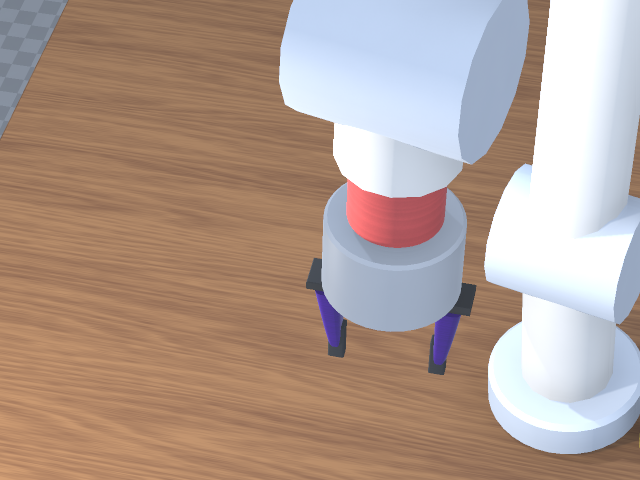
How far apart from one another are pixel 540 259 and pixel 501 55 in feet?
1.609

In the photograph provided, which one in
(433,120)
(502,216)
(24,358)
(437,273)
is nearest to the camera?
(433,120)

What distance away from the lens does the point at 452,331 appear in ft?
4.328

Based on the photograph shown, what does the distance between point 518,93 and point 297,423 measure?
40.7cm

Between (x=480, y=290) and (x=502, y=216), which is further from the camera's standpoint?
(x=480, y=290)

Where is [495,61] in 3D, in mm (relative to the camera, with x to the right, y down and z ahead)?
(88, -89, 1175)

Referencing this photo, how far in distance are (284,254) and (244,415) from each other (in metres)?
0.171

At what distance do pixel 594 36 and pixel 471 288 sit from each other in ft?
0.972

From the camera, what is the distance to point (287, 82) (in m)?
1.185

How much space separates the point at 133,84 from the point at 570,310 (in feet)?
1.817

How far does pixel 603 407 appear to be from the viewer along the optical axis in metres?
1.766

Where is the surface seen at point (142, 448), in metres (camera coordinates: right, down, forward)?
(-0.136, 0.160, 1.804)

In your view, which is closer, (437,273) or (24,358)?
(437,273)

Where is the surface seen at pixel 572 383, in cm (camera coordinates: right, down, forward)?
(18.8, 10.7, 175.3)

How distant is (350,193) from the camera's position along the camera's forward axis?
1256 millimetres

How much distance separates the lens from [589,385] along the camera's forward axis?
1.760 metres

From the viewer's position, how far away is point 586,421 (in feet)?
5.766

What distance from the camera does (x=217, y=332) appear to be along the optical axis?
1.881m

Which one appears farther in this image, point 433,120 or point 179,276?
point 179,276

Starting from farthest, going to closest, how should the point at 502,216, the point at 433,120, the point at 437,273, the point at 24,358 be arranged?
1. the point at 24,358
2. the point at 502,216
3. the point at 437,273
4. the point at 433,120

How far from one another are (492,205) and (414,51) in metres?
0.821

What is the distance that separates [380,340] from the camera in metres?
1.867

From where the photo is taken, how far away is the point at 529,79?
2063 millimetres
